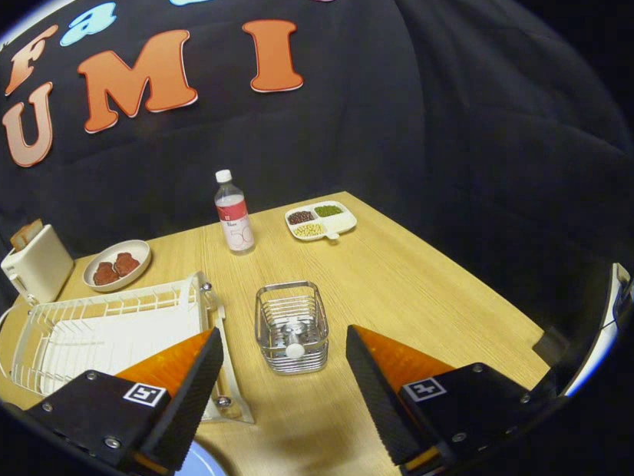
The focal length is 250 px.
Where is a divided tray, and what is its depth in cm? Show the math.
Location: (321, 220)
Opposite edges: (289, 228), (354, 215)
Span in pixels = √((354 - 289)² + (228 - 215)²) = 66 px
Physical span ≈ 14.6 cm
Distance from the camera = focal length × physical span / span in pixels = 250 × 14.6 / 66 = 55.3 cm
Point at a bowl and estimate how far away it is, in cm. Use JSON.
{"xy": [117, 266], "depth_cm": 48.5}
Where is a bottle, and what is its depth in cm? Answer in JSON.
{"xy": [233, 213], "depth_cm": 44.9}
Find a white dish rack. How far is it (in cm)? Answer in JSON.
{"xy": [104, 332], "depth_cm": 32.0}
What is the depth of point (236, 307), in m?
0.364
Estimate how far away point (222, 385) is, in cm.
23.8
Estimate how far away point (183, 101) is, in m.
0.555
